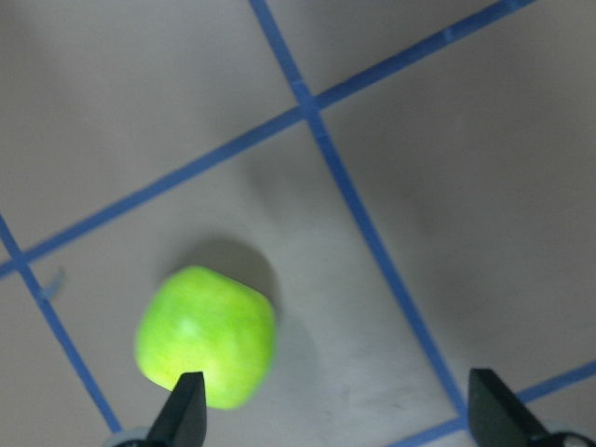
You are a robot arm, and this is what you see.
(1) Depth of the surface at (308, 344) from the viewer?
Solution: 27.8 centimeters
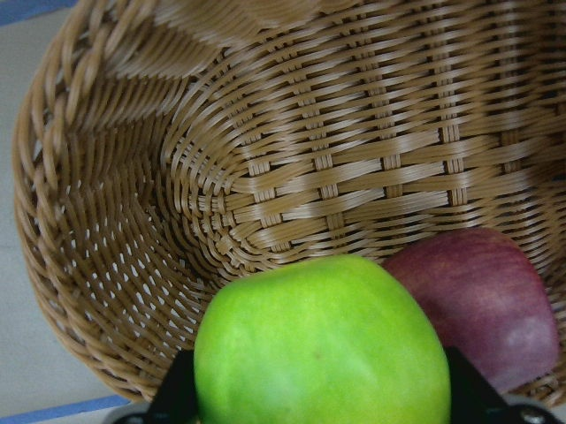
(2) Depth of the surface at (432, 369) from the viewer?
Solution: 12.4 centimeters
